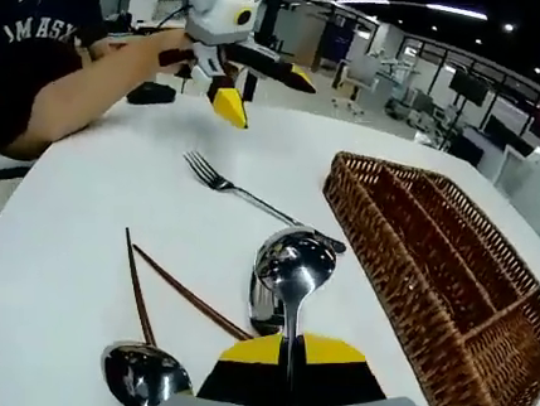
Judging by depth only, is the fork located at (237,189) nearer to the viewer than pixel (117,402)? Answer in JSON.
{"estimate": false}
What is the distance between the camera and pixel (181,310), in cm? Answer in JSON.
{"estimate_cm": 16.8}
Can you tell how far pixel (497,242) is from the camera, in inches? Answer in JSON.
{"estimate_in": 11.2}
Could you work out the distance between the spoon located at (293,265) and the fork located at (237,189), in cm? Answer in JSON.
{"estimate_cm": 16.1}
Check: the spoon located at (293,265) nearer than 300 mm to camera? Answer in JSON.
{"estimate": true}
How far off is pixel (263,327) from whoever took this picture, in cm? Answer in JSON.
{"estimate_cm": 16.9}
